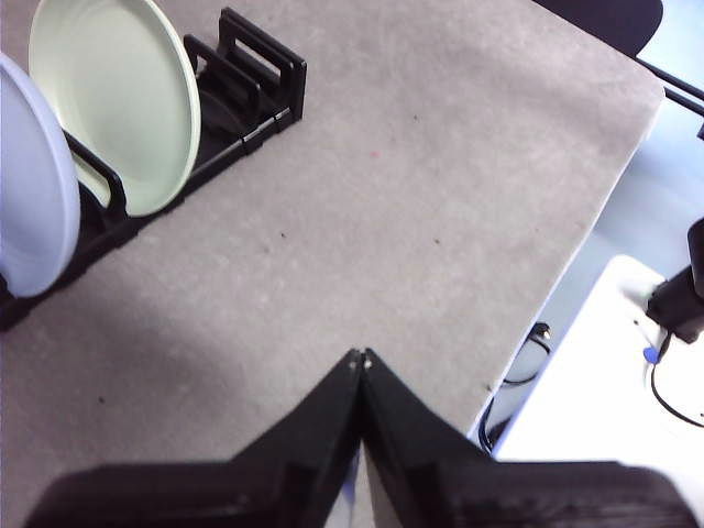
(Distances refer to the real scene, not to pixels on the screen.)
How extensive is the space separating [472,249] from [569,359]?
0.483 ft

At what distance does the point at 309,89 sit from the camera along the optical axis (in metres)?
0.63

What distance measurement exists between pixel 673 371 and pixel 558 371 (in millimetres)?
124

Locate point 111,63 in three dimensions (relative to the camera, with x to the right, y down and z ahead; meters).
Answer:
(-0.219, -0.178, 0.441)

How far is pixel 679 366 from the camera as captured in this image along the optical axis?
51.0cm

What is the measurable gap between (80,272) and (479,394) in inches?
14.82

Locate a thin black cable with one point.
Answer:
[652,381]

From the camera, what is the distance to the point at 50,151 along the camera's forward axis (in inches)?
13.23

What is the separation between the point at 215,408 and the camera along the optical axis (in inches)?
16.10

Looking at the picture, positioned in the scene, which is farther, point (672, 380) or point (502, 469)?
point (672, 380)

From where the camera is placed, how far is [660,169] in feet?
5.78

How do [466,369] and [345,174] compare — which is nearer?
[466,369]

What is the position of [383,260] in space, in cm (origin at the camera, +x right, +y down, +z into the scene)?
(2.4, -0.5, 51.5)

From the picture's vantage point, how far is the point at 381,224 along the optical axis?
538mm

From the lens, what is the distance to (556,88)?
713mm

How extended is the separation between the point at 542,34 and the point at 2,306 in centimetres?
78.5

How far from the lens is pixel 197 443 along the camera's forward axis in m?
0.39

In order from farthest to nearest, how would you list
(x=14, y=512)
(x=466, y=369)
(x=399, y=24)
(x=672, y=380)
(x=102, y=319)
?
(x=399, y=24) → (x=672, y=380) → (x=466, y=369) → (x=102, y=319) → (x=14, y=512)
